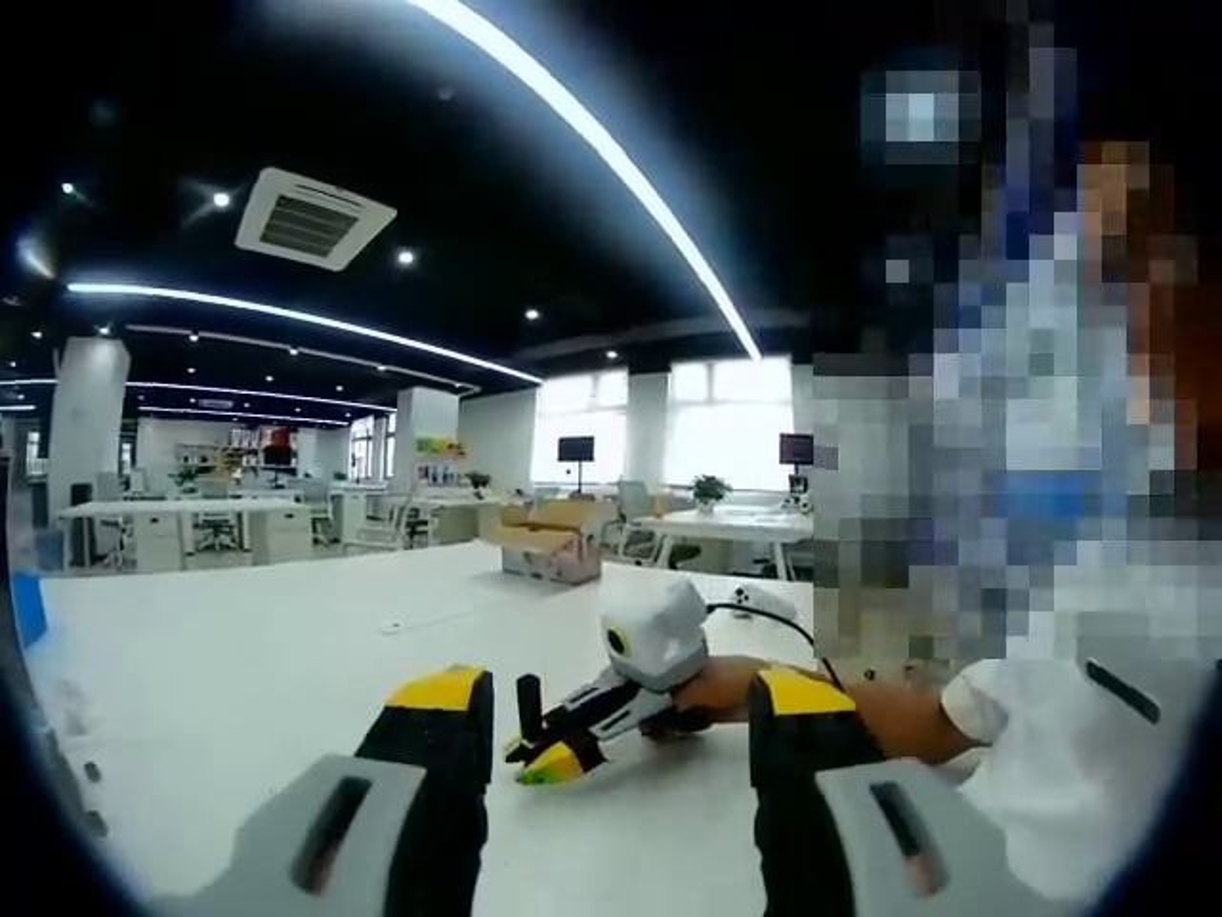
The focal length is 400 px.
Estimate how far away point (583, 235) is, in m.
2.708
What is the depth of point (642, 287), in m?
3.583
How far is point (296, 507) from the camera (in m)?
2.370
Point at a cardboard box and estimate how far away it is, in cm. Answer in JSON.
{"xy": [548, 543], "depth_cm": 88.7}
